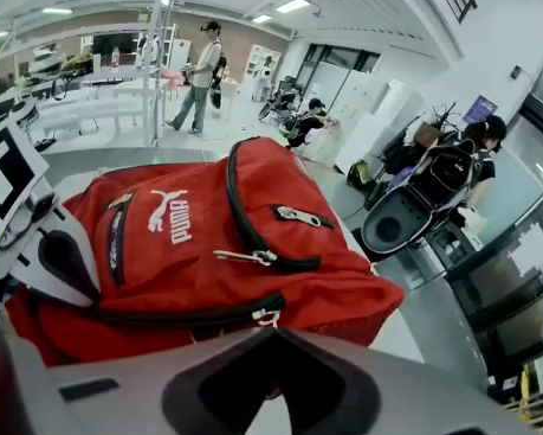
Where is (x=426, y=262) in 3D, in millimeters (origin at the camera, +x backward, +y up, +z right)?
(-1828, -530, 2020)

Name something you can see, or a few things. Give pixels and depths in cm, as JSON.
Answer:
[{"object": "silver slider", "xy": [267, 319], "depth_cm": 12.5}, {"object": "main zipper", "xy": [188, 317], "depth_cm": 11.7}]

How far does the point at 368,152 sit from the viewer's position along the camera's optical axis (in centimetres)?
242.2

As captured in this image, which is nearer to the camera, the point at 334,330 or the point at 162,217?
the point at 334,330

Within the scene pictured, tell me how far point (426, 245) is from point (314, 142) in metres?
2.745

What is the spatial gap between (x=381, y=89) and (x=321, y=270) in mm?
3271

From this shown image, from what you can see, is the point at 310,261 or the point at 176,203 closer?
the point at 310,261

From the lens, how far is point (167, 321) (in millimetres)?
117

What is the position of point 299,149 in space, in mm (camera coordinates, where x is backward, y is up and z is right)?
(-3430, 1332, 549)

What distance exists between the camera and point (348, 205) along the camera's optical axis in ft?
7.034

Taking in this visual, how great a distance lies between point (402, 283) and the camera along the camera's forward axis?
1486 mm

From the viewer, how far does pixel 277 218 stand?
16.6 centimetres

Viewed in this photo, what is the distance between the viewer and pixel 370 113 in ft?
7.917

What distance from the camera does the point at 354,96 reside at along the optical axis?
262.3 centimetres

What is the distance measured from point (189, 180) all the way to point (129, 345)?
202 mm

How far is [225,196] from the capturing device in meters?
0.215

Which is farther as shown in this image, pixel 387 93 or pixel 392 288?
pixel 387 93

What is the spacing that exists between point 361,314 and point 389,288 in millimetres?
62
